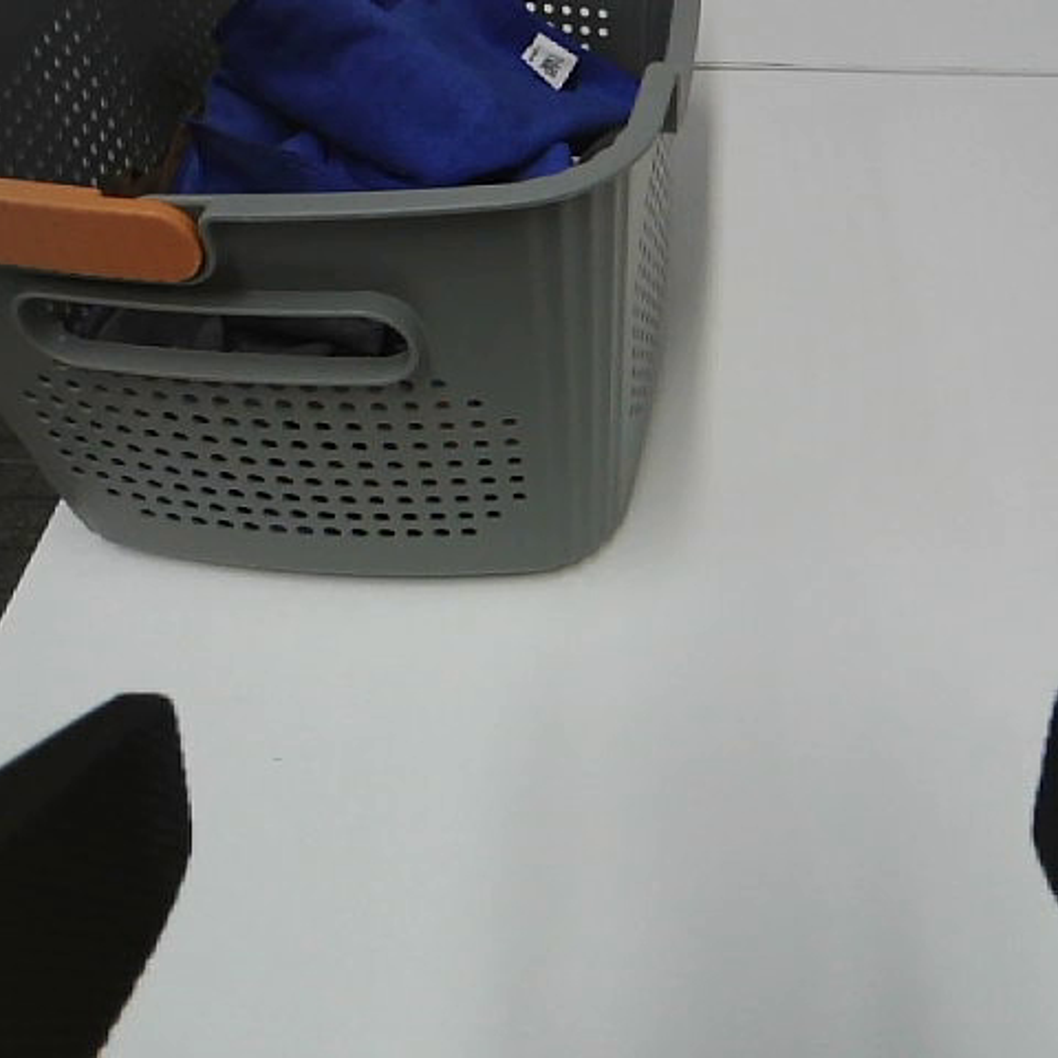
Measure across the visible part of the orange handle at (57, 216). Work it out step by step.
True span ≈ 2.5 cm
Opposite edges: (50, 272), (62, 185)
Span in pixels = √((62 - 50)² + (272 - 185)²) = 88 px
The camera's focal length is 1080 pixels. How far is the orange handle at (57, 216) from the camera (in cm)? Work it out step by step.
Depth = focal length · true span / span in pixels = 1080 · 2.5 / 88 = 30.7 cm
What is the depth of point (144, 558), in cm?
44.6
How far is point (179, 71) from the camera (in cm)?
55.3
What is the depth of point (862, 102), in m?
0.66
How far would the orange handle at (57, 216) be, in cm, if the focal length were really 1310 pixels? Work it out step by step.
Depth = focal length · true span / span in pixels = 1310 · 2.5 / 88 = 37.2 cm
